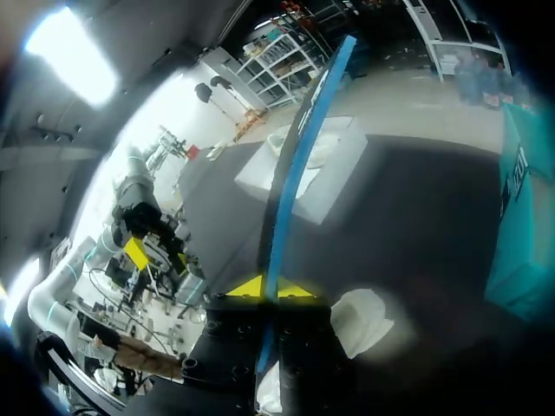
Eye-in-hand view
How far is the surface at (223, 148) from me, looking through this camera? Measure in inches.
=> approx. 66.6 in
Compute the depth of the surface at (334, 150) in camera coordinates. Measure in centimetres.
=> approx. 38.6 cm
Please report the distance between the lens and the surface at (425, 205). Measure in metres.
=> approx. 0.260 m
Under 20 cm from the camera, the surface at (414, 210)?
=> no
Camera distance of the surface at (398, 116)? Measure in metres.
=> approx. 1.403 m
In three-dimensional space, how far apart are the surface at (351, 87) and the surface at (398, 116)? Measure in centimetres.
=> approx. 148.0 cm
